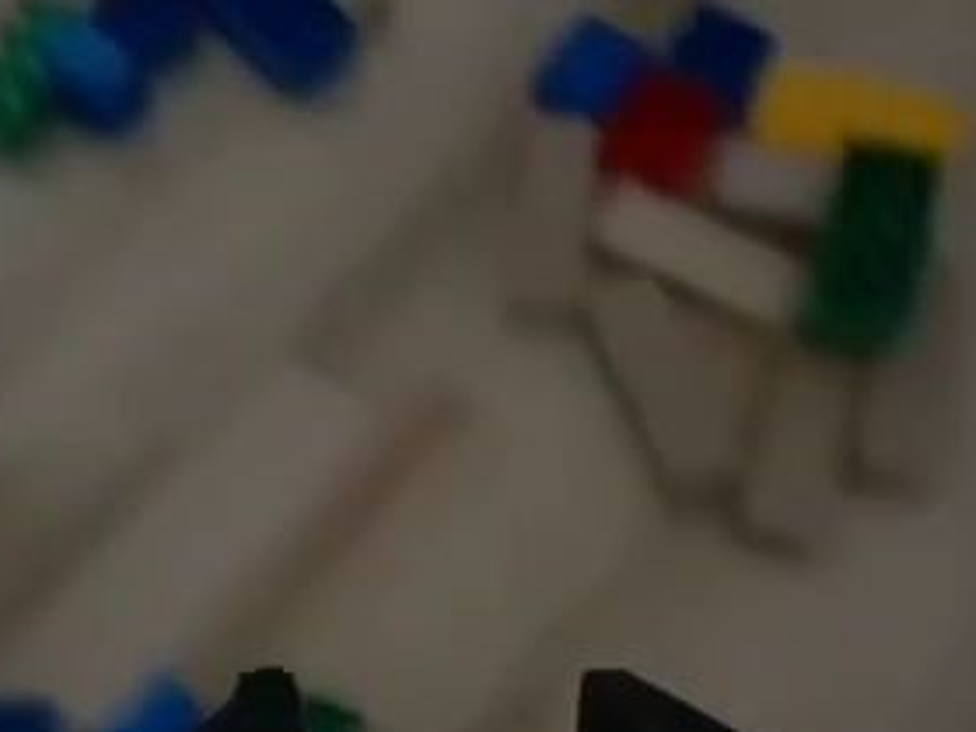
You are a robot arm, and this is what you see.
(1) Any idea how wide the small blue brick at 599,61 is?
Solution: 1.3in
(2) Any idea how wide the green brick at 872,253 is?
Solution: 1.3in
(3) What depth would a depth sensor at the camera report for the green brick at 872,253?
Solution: 13.7in
